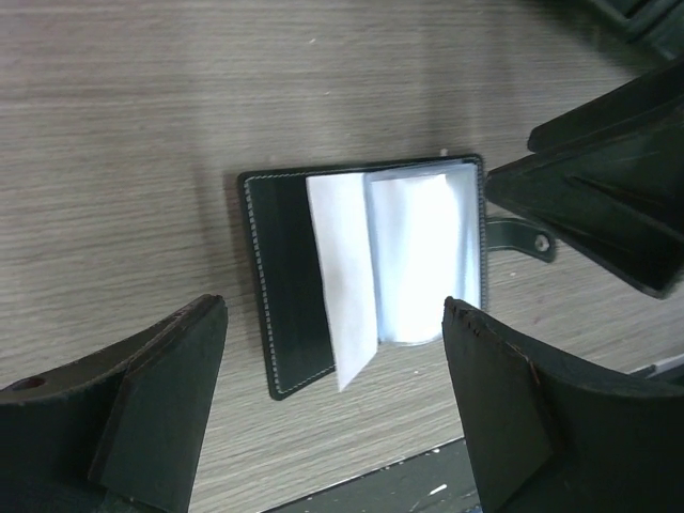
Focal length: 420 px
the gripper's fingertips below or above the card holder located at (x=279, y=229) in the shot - below
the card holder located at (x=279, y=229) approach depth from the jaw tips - 4.5 cm
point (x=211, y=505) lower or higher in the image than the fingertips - lower
